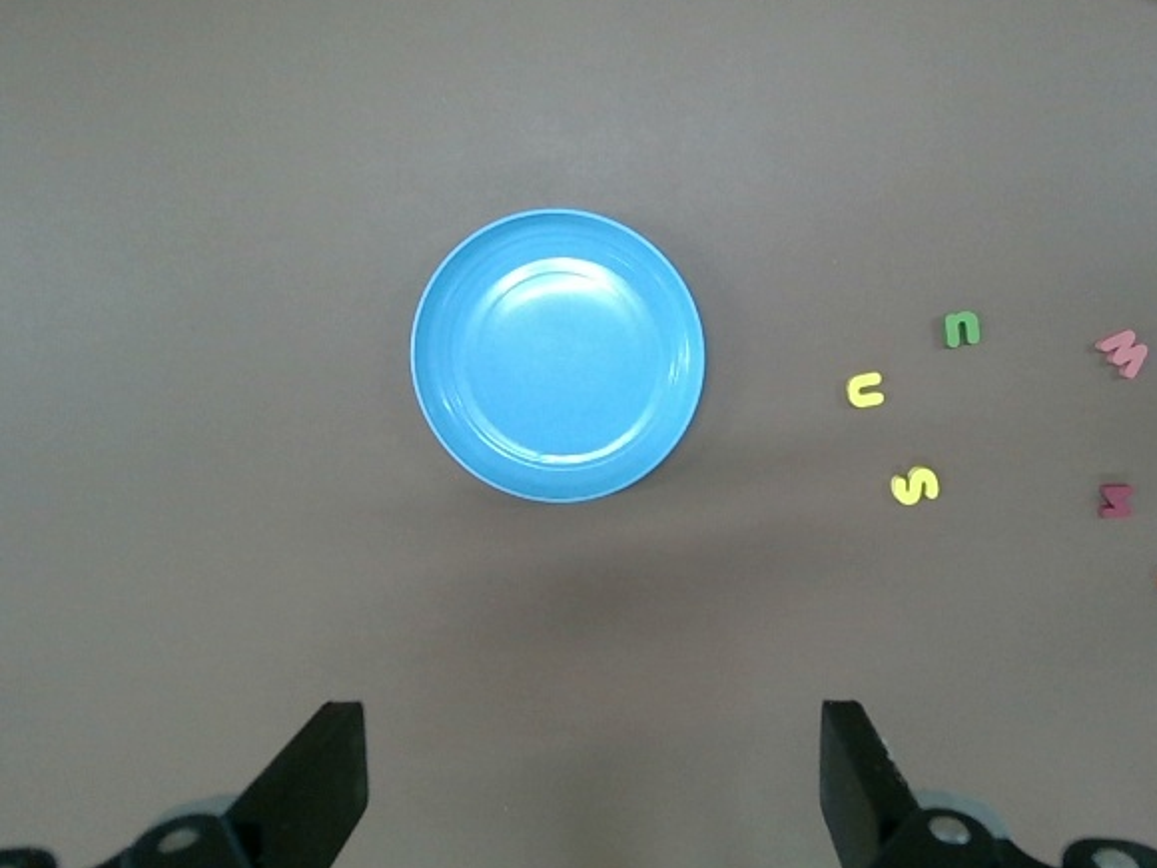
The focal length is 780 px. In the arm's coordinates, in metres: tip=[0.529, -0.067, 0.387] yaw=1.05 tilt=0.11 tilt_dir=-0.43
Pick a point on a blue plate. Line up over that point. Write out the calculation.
Blue plate: at (555, 328)
Where the gripper would land: (624, 408)
Offset right in the image ≈ -0.046 m
Offset up in the image ≈ 0.056 m
Image right, in the arm's axes = (cos(yaw), sin(yaw)) = (cos(1.05), sin(1.05)) = (0.498, 0.867)
Image up, in the arm's axes = (-sin(yaw), cos(yaw)) = (-0.867, 0.498)
Move = offset right × image right + offset up × image up = -0.046 × (0.498, 0.867) + 0.056 × (-0.867, 0.498) = (-0.071, -0.012) m
Target = tip + move = (0.529, -0.067) + (-0.071, -0.012) = (0.458, -0.079) m
Distance to move = √((-0.071)² + (-0.012)²) = 0.072 m
Lined up already (within 0.02 m)? 0.072 ≥ 0.02, so no
